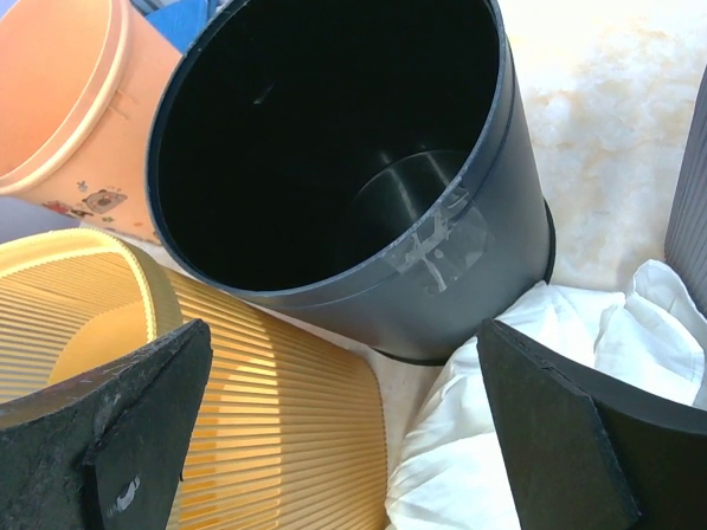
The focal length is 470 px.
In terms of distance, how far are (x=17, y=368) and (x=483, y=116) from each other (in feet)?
1.32

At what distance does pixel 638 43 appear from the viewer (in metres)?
0.44

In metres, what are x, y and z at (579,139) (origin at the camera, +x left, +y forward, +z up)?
(-0.218, 0.441, 0.121)

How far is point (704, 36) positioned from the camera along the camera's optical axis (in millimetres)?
420

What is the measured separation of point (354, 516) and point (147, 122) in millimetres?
384

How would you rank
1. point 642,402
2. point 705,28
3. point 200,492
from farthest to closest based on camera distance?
point 705,28
point 200,492
point 642,402

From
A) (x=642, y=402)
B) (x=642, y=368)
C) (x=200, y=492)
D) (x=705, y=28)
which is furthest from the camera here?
(x=705, y=28)

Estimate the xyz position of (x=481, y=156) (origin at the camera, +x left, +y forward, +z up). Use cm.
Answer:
(-5.5, 19.8, 4.6)

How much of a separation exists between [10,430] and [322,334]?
1.443 feet

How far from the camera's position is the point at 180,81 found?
30.7 cm

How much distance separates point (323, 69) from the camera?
36.0cm

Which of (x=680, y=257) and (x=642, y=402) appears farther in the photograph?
(x=680, y=257)

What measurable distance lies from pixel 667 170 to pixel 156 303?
42.1 centimetres

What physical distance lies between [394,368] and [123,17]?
1.320ft

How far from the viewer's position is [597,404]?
0.08 metres

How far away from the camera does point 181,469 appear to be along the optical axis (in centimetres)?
12.4

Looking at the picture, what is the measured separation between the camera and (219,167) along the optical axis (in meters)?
0.34

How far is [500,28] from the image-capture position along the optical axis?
199mm

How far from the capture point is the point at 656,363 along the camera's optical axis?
30.3 cm

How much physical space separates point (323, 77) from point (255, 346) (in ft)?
0.74

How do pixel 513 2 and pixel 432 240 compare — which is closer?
pixel 432 240

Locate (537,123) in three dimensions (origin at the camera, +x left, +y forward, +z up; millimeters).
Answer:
(-186, 464, 143)

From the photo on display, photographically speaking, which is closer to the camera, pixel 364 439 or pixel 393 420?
pixel 364 439
